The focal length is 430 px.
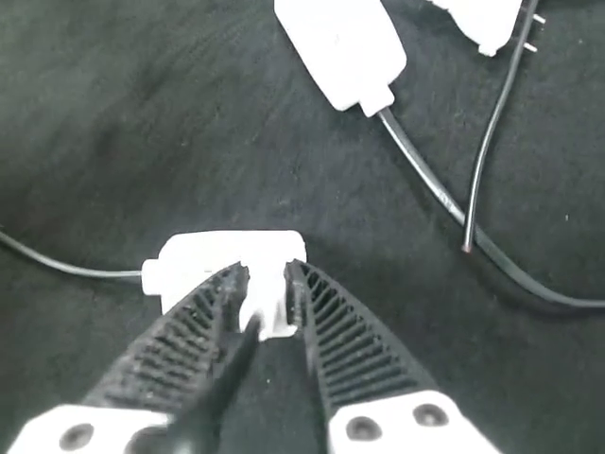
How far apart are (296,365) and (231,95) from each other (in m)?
0.105

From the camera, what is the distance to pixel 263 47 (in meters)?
0.164

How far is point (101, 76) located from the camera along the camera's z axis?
0.163 meters

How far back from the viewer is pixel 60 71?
6.40 inches

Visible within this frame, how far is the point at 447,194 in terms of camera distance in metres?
0.159

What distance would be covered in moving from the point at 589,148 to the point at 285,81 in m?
0.120

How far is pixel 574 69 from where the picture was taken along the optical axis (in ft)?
0.549

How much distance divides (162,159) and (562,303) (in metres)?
0.160

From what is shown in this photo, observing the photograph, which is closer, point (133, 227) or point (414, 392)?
point (414, 392)

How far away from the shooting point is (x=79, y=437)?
73mm

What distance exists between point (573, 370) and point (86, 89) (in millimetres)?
213

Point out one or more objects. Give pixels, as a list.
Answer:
- white connector [198, 255]

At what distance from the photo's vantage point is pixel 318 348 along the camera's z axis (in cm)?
9.6

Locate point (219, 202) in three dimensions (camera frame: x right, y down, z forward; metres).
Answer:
(-0.029, -0.007, 0.163)

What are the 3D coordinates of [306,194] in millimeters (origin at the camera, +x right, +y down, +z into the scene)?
(4, -10, 163)

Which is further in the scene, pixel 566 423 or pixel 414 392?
pixel 566 423

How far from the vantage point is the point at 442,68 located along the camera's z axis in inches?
6.53
